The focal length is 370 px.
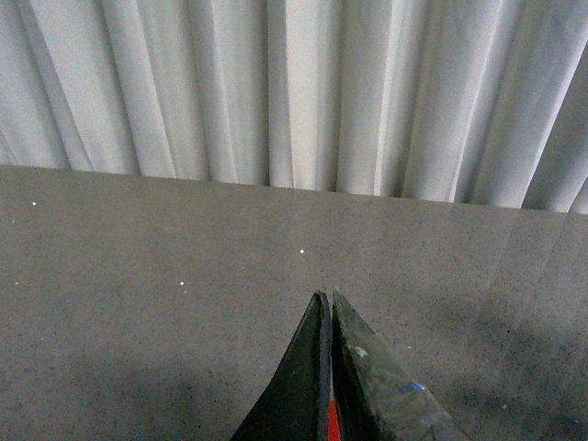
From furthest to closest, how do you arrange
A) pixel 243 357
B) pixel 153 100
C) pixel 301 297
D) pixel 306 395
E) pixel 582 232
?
pixel 153 100 > pixel 582 232 > pixel 301 297 > pixel 243 357 > pixel 306 395

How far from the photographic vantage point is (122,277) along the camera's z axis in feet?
1.62

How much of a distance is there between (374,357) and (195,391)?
0.32 m

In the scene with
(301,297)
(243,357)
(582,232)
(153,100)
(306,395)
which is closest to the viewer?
(306,395)

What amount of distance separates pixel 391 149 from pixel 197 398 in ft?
1.72

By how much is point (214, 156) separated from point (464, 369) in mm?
559

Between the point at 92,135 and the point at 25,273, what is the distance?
1.123ft

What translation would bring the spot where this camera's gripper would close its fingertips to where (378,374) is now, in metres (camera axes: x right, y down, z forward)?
(0.007, 0.006, -0.034)

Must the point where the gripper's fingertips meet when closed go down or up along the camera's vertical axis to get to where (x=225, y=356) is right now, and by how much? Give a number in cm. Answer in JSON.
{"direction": "down", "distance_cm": 11.4}

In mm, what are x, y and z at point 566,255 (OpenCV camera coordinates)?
(399, 44, 531)

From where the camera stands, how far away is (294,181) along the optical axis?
28.10 inches

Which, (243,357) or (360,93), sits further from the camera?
(360,93)

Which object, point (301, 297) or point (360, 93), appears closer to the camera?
point (301, 297)

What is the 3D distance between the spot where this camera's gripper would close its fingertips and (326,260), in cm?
42.6

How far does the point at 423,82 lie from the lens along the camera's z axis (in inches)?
23.58

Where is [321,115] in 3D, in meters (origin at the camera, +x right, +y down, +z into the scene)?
(0.049, -0.197, 0.654)

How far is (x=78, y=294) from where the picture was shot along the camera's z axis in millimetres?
464

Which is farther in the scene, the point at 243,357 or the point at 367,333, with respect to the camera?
the point at 243,357

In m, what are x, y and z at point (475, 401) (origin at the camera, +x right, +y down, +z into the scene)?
(0.168, 0.162, 0.336)

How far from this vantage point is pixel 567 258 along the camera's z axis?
525mm

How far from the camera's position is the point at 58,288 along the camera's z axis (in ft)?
1.56

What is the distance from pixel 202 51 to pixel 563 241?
2.146 feet

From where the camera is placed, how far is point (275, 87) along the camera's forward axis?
0.62 m

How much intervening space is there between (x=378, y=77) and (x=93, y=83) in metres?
0.52

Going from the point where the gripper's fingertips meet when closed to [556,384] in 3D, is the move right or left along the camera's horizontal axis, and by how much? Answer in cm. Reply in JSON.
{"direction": "right", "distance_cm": 24.4}

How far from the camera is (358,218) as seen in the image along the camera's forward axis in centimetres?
63.2

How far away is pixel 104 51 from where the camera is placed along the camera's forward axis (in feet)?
2.13
